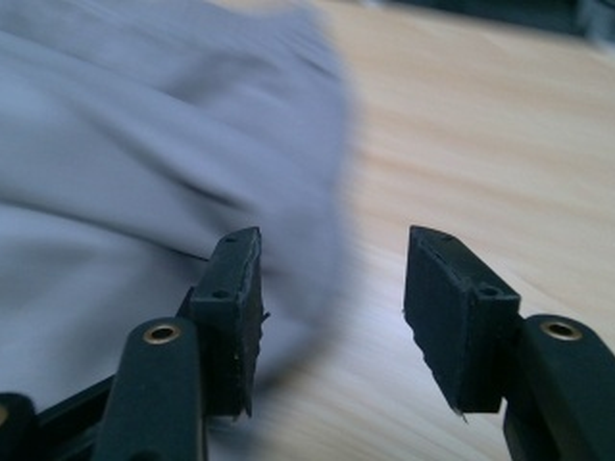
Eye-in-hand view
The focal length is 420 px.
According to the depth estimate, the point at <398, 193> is 210 mm from the camera.
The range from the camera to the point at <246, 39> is 281 mm.
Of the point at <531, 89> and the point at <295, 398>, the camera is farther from the point at <531, 89>.
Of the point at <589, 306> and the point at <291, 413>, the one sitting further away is the point at <589, 306>.
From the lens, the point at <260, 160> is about 214 mm away.
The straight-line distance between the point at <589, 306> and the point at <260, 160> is 163 mm.
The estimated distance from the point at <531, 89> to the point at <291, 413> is 234 mm.
